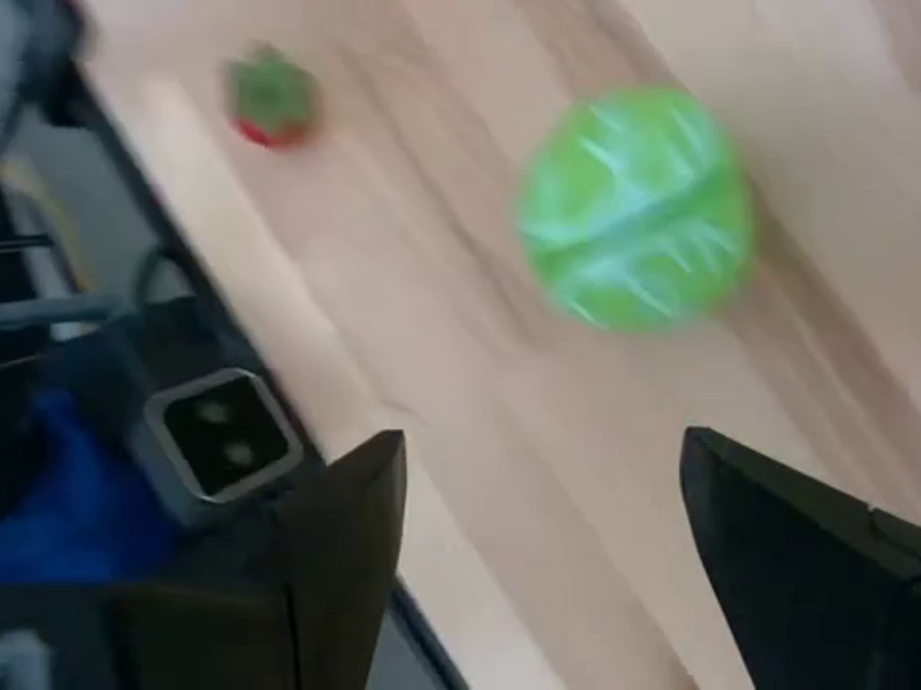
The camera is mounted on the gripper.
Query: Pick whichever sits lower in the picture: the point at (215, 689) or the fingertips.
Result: The point at (215, 689)
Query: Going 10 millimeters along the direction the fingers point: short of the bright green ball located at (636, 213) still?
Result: Yep
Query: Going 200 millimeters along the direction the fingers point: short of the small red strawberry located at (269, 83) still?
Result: Nope
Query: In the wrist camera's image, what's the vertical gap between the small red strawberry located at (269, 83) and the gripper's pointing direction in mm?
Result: 66 millimeters up
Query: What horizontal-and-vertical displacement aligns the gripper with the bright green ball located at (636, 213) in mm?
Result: 19 millimeters right, then 38 millimeters up
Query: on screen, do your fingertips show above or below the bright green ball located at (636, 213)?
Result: Below
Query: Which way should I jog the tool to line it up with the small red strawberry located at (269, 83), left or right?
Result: Left
